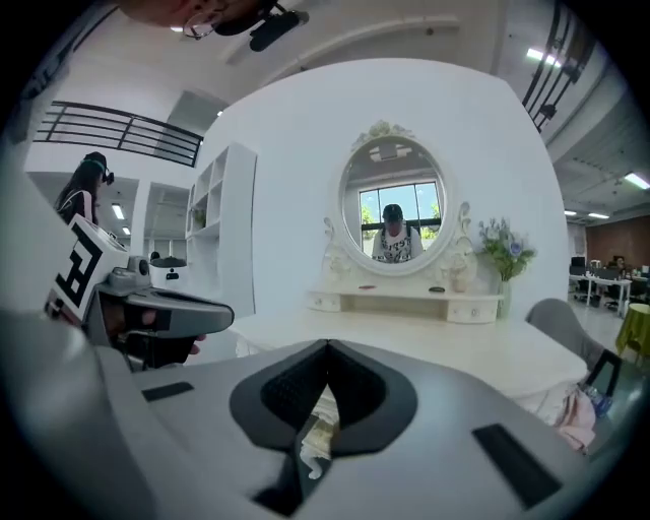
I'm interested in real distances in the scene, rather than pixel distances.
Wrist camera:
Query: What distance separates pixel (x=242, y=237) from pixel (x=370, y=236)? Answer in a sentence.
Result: The actual distance between pixel (x=242, y=237) and pixel (x=370, y=236) is close to 89.6 centimeters.
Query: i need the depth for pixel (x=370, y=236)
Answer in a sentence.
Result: Pixel (x=370, y=236) has a depth from the camera of 66.3 centimeters.
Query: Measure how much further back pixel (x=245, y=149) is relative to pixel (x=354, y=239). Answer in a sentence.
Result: Measured from the camera, pixel (x=245, y=149) sits behind pixel (x=354, y=239) by 29.4 centimeters.
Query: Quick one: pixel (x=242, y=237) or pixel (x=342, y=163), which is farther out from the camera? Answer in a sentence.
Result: Comparing pixel (x=242, y=237) and pixel (x=342, y=163), the more distant object is pixel (x=242, y=237).
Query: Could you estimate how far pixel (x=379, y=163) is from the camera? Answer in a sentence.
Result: The picture puts pixel (x=379, y=163) at a depth of 62.4 centimeters.
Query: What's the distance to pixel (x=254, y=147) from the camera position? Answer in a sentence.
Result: The distance between the camera and pixel (x=254, y=147) comes out to 109.3 centimeters.
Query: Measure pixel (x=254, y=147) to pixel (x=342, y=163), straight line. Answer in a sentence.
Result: The Euclidean distance from pixel (x=254, y=147) to pixel (x=342, y=163) measures 97.8 centimeters.
